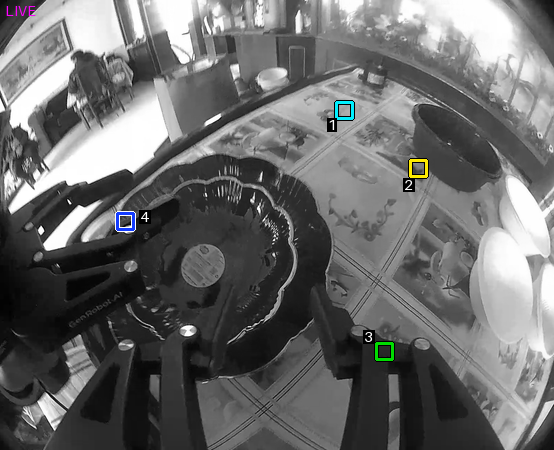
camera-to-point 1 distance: 33.3 centimetres
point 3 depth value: 6.1 centimetres
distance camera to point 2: 25.7 centimetres
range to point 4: 10.4 centimetres
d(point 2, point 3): 28.4 centimetres
